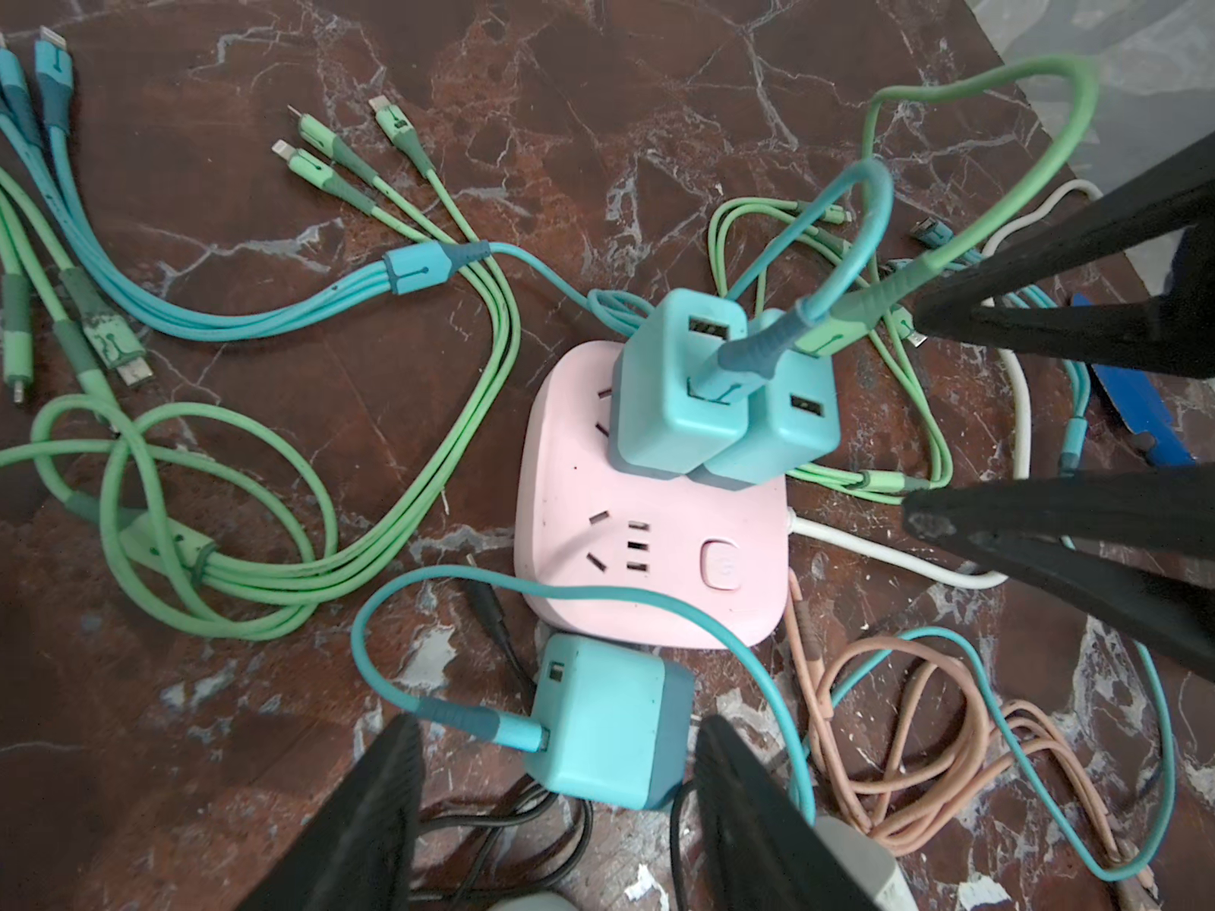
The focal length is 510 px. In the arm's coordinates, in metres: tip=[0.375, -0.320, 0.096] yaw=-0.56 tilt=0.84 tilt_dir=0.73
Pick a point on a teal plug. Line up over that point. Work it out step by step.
Teal plug: at (616, 697)
Spot straight below the gripper: (496, 712)
Gap right in the image ≈ 0.037 m
Gap up in the image ≈ 0.003 m
Image right, in the arm's axes = (cos(yaw), sin(yaw)) = (cos(-0.56), sin(-0.56)) = (0.847, -0.531)
Image up, in the arm's axes = (-sin(yaw), cos(yaw)) = (0.531, 0.847)
Move = gap right × image right + gap up × image up = 0.037 × (0.847, -0.531) + 0.003 × (0.531, 0.847) = (0.033, -0.017) m
New position = tip + move = (0.375, -0.320) + (0.033, -0.017) = (0.408, -0.337) m
Length of the move = √(0.033² + (-0.017)²) = 0.037 m
Lined up before moving (within 0.02 m)? 0.037 ≥ 0.02, so no
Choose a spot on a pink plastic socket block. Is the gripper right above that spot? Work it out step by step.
Pink plastic socket block: at (682, 539)
Spot straight below the gripper: (496, 712)
Gap right in the image ≈ 0.061 m
Gap up in the image ≈ 0.049 m
Image right, in the arm's axes = (cos(yaw), sin(yaw)) = (cos(-0.56), sin(-0.56)) = (0.847, -0.531)
Image up, in the arm's axes = (-sin(yaw), cos(yaw)) = (0.531, 0.847)
Move = gap right × image right + gap up × image up = 0.061 × (0.847, -0.531) + 0.049 × (0.531, 0.847) = (0.078, 0.009) m
New position = tip + move = (0.375, -0.320) + (0.078, 0.009) = (0.453, -0.311) m
Length of the move = √(0.078² + 0.009²) = 0.079 m
Lined up (within 0.02 m)? 0.079 ≥ 0.02, so no
